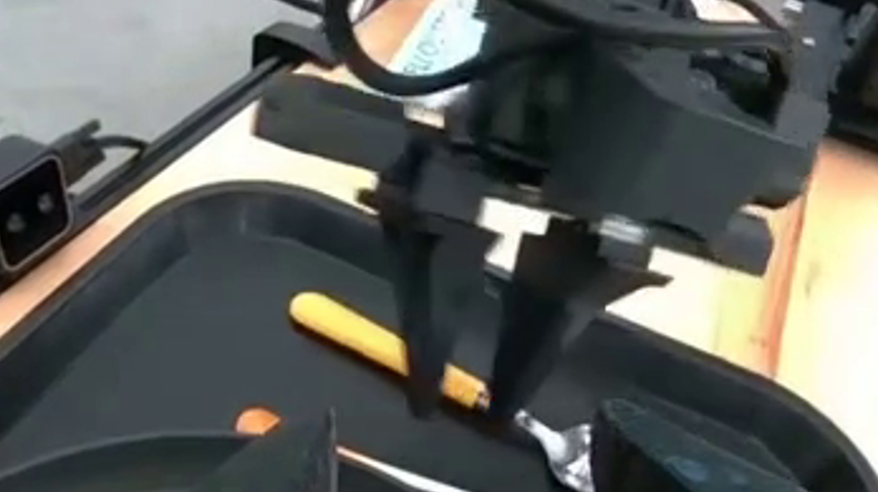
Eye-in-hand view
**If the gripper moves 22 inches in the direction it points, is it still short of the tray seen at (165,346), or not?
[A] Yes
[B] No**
[B]

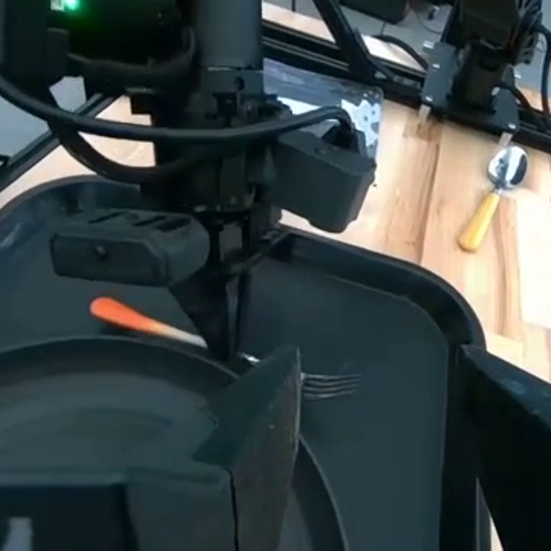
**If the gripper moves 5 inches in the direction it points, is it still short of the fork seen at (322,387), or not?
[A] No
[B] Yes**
[B]

